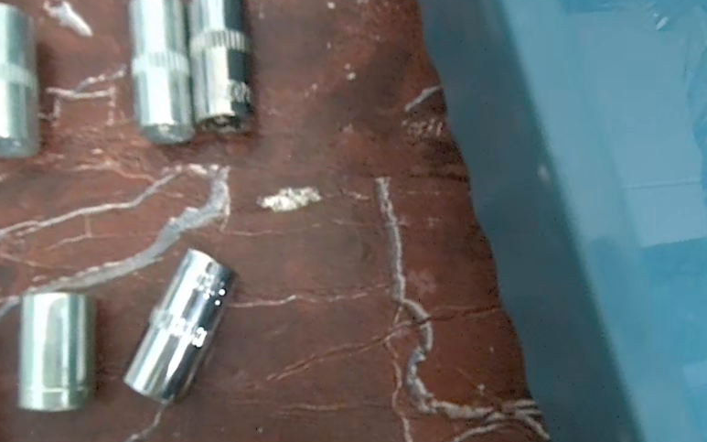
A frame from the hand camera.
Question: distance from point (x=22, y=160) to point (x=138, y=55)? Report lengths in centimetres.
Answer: 3.1

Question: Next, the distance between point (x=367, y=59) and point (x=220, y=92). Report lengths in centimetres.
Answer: 3.2

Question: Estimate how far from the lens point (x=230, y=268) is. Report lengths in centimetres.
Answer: 11.1

